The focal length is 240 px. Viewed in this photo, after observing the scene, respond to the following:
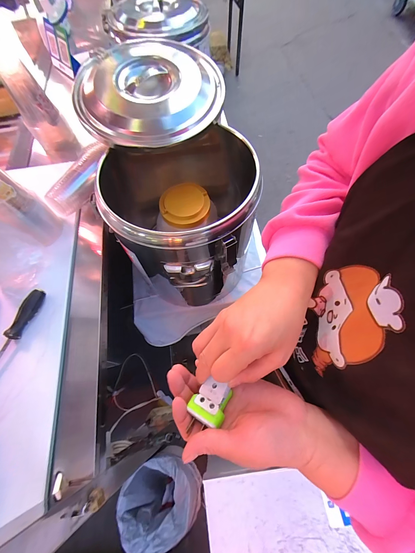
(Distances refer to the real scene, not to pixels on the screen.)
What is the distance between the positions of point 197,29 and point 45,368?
1023 millimetres

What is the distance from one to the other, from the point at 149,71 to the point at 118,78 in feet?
0.211

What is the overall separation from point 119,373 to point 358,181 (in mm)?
1202

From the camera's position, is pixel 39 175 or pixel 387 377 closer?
pixel 387 377

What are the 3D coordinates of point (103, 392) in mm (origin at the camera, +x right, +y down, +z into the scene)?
(-471, 525, 1090)

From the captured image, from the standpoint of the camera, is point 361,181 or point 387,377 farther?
point 361,181

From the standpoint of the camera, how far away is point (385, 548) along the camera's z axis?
0.204 meters

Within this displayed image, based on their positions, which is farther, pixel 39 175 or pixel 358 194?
pixel 39 175

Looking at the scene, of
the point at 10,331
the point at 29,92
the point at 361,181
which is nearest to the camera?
the point at 361,181

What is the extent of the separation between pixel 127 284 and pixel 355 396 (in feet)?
3.819

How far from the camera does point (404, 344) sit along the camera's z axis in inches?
7.06

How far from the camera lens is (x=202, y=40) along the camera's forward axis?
77.0 cm

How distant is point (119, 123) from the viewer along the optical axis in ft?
1.514

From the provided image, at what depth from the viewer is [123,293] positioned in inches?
48.62

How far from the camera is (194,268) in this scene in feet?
1.559

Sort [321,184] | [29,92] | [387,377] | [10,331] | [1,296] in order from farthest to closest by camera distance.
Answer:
[29,92]
[1,296]
[10,331]
[321,184]
[387,377]

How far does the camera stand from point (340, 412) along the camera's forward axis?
23.8cm

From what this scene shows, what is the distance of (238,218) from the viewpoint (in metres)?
0.418

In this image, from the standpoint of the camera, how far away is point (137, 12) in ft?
2.355

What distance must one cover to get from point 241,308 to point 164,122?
416 millimetres

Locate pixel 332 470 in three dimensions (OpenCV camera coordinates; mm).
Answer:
(114, 177, 219)

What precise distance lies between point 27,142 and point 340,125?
774 mm

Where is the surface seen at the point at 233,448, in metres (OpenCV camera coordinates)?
(0.024, 0.157, 0.220)
